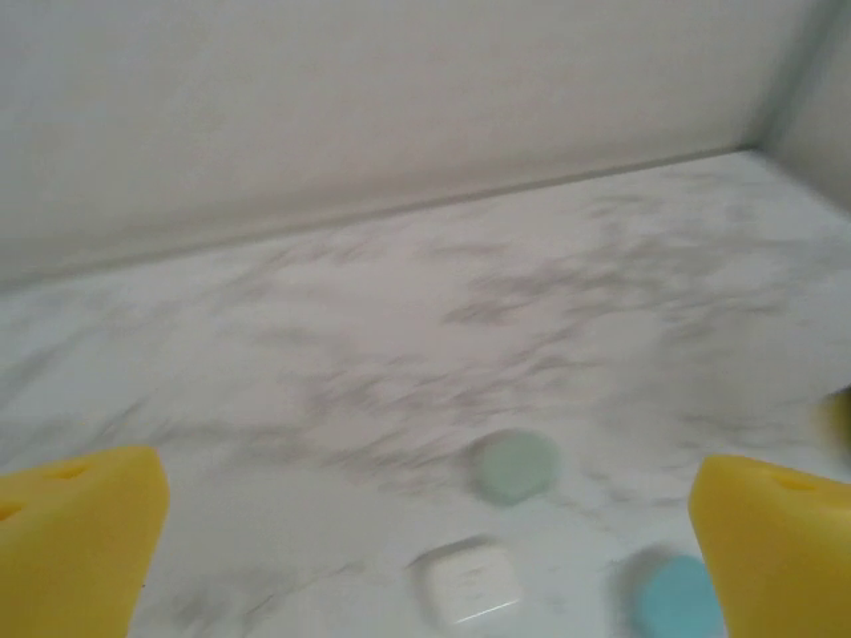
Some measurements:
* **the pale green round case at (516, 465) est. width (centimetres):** 6.2
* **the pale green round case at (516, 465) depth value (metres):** 0.378
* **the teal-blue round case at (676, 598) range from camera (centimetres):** 30.8
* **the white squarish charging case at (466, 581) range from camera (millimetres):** 324
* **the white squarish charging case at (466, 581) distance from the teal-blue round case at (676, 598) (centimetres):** 12.5
